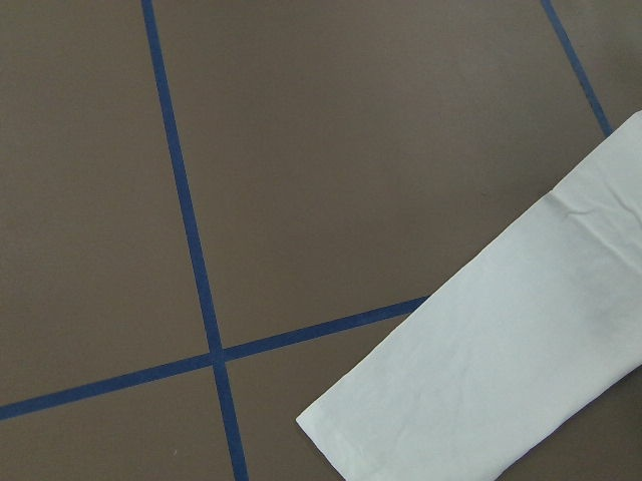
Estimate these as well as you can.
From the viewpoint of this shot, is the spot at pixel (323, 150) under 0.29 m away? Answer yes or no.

no

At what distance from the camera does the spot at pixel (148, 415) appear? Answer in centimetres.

35.5

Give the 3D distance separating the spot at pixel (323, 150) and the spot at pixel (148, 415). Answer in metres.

0.263

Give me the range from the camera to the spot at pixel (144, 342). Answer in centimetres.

36.9

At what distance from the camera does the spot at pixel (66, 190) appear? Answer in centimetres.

39.9

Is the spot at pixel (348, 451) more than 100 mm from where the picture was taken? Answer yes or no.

yes

